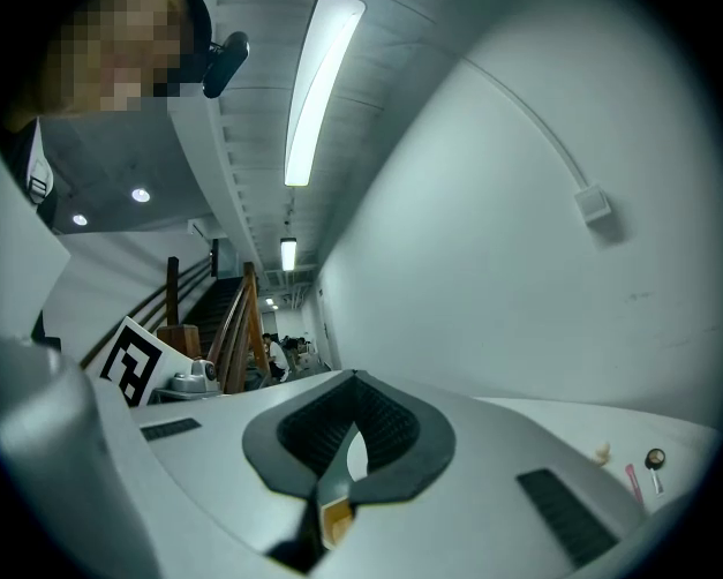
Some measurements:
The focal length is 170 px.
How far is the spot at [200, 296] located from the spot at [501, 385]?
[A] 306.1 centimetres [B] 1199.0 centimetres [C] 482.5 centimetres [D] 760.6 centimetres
C
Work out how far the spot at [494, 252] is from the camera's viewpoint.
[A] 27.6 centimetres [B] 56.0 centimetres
B
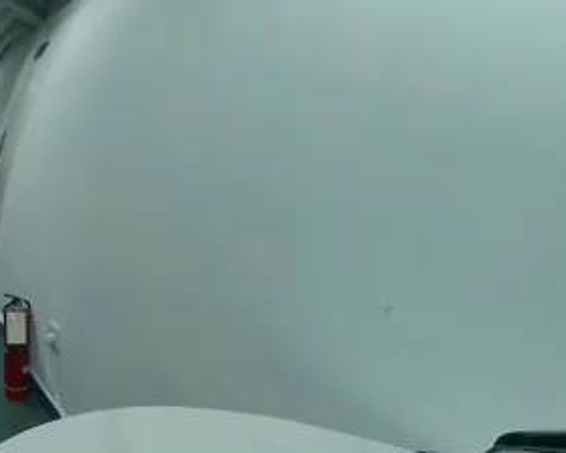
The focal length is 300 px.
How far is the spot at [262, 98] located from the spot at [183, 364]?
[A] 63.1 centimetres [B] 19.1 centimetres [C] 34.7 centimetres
A
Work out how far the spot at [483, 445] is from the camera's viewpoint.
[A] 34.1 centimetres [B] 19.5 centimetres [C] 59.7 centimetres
A
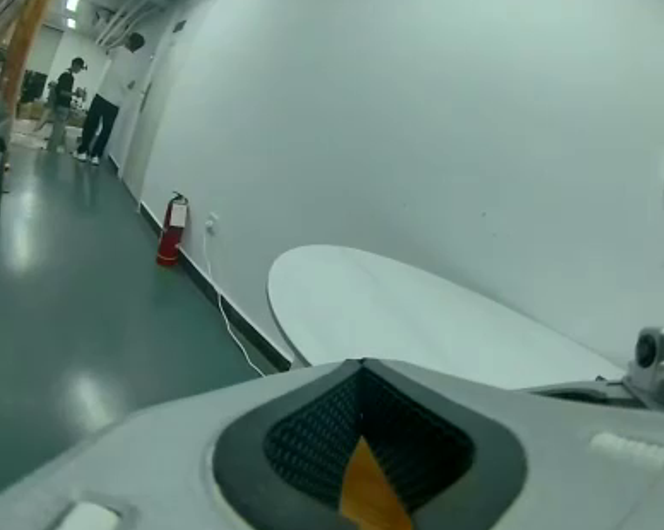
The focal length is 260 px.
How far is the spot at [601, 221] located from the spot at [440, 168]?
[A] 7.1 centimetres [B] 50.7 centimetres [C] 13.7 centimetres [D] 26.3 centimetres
B
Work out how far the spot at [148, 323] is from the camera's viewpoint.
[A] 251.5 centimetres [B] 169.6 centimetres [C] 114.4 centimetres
C
